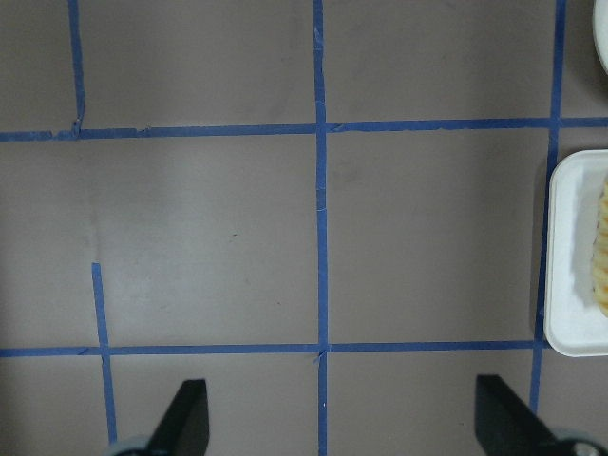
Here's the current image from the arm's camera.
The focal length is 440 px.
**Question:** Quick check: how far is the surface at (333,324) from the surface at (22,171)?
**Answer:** 14.6 inches or so.

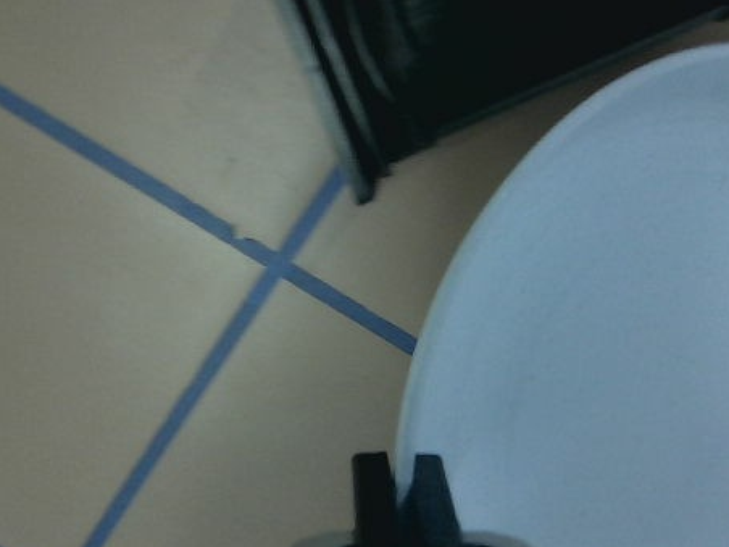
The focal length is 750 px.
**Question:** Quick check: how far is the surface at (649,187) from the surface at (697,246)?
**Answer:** 0.9 inches or so.

